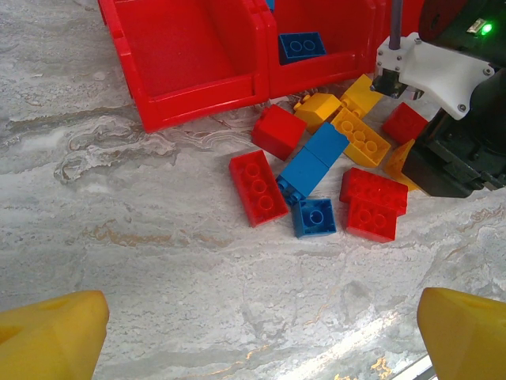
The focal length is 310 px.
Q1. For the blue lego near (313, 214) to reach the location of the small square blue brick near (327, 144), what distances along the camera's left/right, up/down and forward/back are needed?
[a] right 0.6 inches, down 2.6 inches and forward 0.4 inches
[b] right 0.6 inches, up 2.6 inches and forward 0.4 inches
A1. b

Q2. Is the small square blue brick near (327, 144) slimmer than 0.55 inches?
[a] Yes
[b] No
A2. b

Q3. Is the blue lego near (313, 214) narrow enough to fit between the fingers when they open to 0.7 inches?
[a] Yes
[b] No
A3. b

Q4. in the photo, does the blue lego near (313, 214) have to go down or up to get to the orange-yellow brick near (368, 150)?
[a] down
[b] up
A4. b

